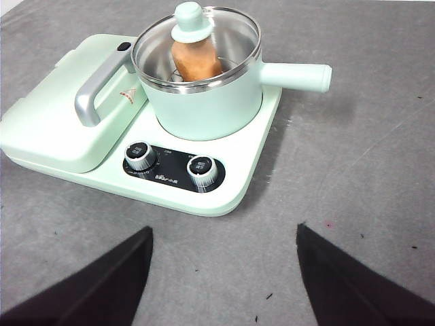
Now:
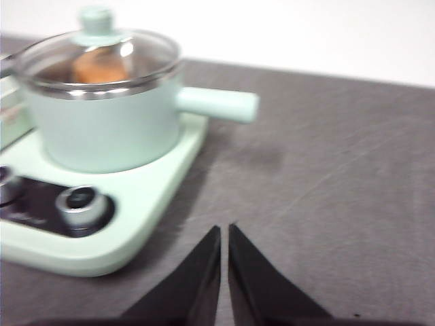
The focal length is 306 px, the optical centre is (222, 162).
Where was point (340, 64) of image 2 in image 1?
out of view
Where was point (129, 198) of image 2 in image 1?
[231, 161]
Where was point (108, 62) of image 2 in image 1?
[201, 48]
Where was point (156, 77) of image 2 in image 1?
[245, 64]
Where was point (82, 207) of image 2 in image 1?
[204, 173]
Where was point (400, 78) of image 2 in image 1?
out of view
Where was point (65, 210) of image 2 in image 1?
[193, 175]
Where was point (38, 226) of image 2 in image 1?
[174, 185]
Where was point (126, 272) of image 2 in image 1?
[233, 213]
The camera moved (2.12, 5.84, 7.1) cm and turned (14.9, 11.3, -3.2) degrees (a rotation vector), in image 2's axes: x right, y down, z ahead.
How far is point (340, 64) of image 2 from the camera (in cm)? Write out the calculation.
Match in image 1: out of view, so can't triangulate
Estimated depth ~ 66.0 cm
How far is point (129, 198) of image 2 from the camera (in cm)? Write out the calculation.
Match in image 1: (231, 161)
Lens distortion: small
Without the rotation = (231, 161) rotated by (-14.9, -11.3, 3.2) degrees = (167, 242)
Disparity in y = 242 - 198 = 44 px
Pixels from centre = 242 - 162 = 80 px
Depth = (focal length * move down - pixels from centre * move ahead) / disparity = (306 * 5.84 - 80 * 7.1) / 44 = (1787.04 - 568) / 44 = 1219.04 / 44 = 27.7 cm
